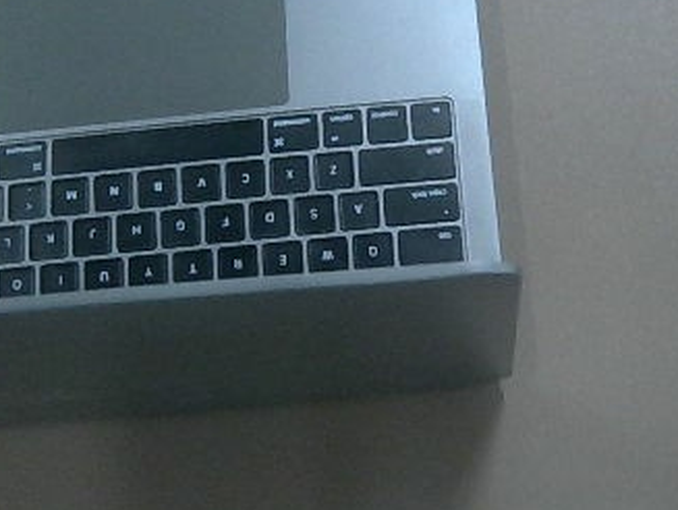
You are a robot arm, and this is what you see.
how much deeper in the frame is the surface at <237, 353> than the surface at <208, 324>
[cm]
That's about 4.2 centimetres.
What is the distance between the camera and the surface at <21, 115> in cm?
Maybe 44.2 centimetres.
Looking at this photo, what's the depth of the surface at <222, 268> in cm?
Close to 40.8 centimetres.
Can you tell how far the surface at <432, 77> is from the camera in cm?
It's 41.5 centimetres away.
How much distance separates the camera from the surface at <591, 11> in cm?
Roughly 42.0 centimetres from the viewpoint.
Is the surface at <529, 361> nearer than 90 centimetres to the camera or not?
yes
